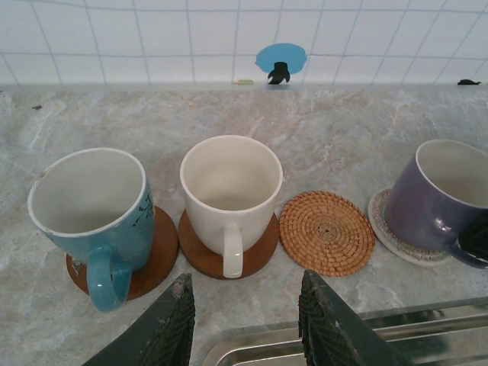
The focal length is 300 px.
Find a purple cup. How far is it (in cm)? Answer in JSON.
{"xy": [442, 200], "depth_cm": 25.8}
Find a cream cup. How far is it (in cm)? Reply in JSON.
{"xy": [231, 191], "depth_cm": 30.1}
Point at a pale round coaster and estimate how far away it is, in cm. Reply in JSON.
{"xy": [383, 226], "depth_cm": 33.9}
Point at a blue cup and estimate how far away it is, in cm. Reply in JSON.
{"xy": [95, 210], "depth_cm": 27.5}
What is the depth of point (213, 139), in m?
0.258
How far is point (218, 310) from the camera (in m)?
0.280
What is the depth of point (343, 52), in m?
0.523
